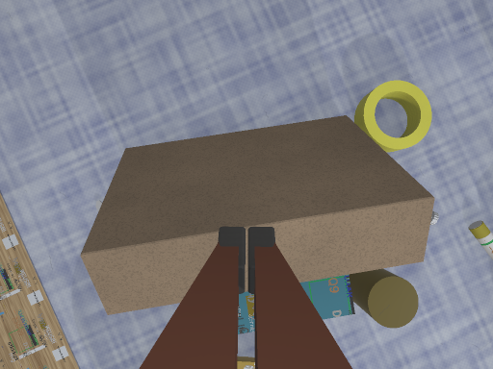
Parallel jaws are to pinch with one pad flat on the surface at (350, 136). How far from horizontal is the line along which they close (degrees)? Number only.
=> 32
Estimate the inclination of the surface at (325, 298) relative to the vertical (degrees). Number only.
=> 90
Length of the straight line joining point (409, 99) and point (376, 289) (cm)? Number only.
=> 13.4
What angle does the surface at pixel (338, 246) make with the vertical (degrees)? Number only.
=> 58
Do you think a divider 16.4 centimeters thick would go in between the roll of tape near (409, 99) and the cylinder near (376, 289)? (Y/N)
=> N.
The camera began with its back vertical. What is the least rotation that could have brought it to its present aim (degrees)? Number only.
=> 87
